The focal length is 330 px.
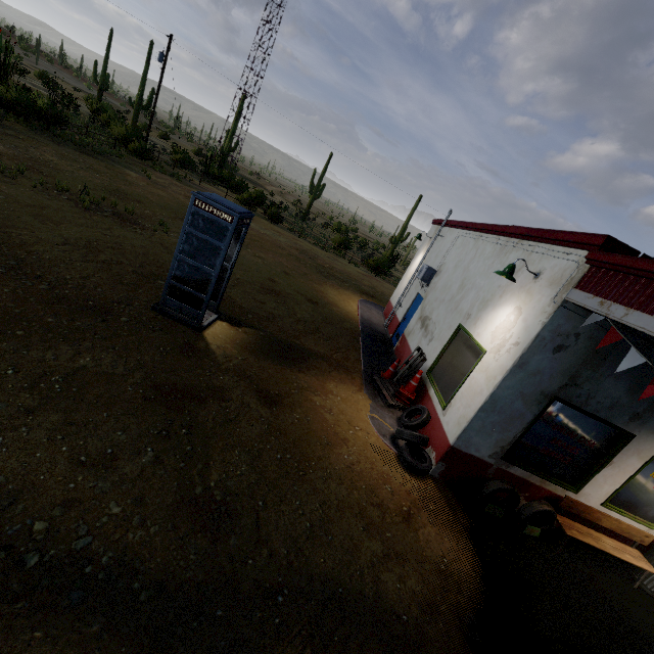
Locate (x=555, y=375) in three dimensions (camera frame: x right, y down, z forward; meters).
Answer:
(3.94, 0.84, 5.64)

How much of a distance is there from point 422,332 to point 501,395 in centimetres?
456

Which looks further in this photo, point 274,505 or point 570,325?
point 570,325

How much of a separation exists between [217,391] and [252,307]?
439 cm

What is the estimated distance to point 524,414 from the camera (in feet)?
19.5

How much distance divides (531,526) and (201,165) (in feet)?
188

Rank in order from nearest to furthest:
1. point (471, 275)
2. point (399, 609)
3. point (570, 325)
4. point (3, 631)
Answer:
point (3, 631) < point (399, 609) < point (570, 325) < point (471, 275)

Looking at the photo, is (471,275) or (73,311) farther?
(471,275)

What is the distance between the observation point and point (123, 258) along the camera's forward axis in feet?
28.7

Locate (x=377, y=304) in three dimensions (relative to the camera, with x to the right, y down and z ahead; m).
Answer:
(2.81, -1.28, 18.14)

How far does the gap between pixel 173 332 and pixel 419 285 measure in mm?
9305

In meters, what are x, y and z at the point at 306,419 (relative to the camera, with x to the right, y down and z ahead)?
(-0.40, 1.77, 6.24)

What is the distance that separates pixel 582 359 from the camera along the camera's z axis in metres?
5.50

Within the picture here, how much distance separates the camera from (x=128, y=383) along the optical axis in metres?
5.02

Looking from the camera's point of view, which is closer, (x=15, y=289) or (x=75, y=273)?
(x=15, y=289)

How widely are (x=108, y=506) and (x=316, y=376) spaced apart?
490 cm

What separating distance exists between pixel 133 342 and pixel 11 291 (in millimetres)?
2092

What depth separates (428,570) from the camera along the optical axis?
454 centimetres

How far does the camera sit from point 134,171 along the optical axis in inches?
794

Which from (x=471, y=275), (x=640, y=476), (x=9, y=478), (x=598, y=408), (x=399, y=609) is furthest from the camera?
(x=471, y=275)

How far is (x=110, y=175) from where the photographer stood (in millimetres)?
16188

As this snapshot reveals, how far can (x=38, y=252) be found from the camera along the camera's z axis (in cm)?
705

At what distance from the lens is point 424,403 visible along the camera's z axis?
8.03 metres
